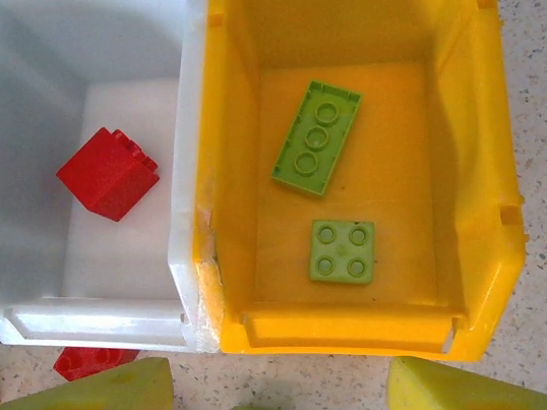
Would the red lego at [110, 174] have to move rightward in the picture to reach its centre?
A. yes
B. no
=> A
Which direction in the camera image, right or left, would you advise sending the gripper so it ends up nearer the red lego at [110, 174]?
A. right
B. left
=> B
